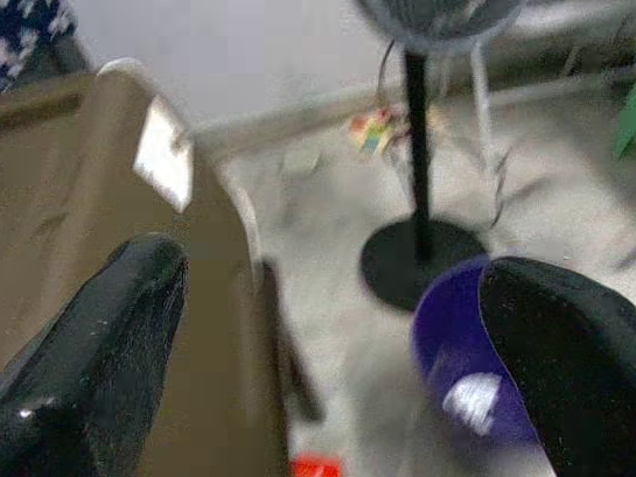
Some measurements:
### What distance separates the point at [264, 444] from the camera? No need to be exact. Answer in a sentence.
The distance from the camera to the point at [264, 444] is 334 mm.

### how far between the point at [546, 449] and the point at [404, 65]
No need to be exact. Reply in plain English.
Straight-line distance, the point at [546, 449] to the point at [404, 65]: 748 mm.

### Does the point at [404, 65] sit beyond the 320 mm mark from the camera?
yes

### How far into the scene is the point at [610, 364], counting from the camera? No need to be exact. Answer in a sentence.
As far as I can tell, the point at [610, 364] is 66 mm from the camera.

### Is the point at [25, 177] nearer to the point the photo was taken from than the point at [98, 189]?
no

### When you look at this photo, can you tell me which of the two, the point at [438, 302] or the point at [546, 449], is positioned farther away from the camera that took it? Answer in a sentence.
As for the point at [438, 302] and the point at [546, 449], the farther away is the point at [438, 302].

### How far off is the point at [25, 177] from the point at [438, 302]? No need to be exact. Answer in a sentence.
Between the point at [438, 302] and the point at [25, 177], the distance is 552 mm.

